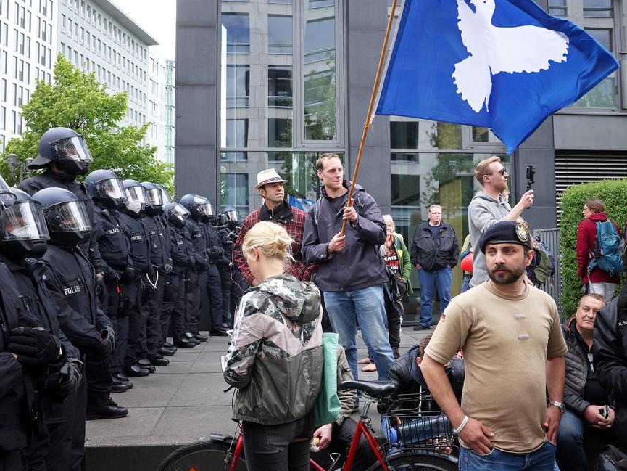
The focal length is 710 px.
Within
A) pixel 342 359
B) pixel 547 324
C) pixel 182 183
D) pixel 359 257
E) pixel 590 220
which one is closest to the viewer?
pixel 547 324

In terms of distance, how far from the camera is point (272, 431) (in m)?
3.56

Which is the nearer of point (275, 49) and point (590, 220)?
point (590, 220)

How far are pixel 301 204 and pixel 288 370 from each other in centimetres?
926

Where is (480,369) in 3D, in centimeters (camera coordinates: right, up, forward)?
(78, -62, 334)

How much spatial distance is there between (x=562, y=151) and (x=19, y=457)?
42.1ft

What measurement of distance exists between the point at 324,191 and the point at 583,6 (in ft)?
34.8

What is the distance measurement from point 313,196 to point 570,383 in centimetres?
882

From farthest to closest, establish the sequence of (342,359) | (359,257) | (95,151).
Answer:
(95,151) > (359,257) > (342,359)

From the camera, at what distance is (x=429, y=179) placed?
1361 centimetres

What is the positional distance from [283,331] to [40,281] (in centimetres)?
155

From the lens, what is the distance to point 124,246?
26.8ft

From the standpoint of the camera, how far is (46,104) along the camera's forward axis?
1420 inches

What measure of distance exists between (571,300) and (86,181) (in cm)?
713

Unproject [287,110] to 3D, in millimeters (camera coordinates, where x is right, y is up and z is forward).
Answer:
(-497, 2373, 13558)

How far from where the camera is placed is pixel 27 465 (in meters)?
3.48

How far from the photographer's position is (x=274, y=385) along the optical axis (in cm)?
353

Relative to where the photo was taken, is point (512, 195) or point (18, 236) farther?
point (512, 195)

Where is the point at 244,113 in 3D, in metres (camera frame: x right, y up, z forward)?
(-1.31, 2.31, 13.50)

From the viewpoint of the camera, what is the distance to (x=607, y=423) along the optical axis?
4.76m

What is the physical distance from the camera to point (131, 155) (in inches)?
1401

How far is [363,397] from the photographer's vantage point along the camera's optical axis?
5180 mm

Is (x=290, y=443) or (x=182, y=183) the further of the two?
(x=182, y=183)
